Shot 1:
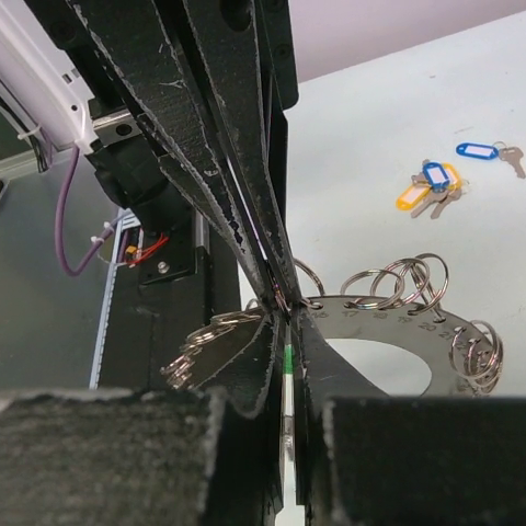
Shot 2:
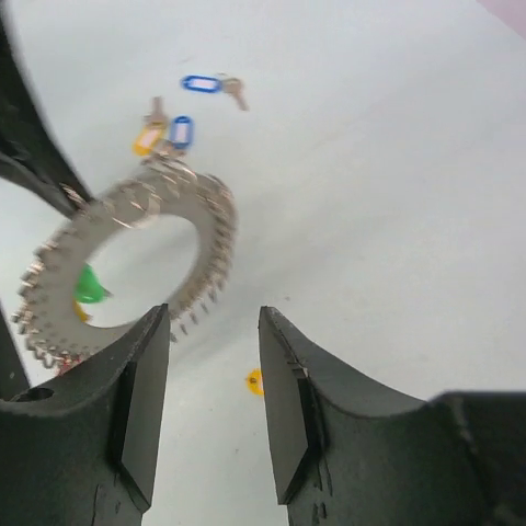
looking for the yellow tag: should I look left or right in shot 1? Right
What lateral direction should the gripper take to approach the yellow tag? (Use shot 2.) Left
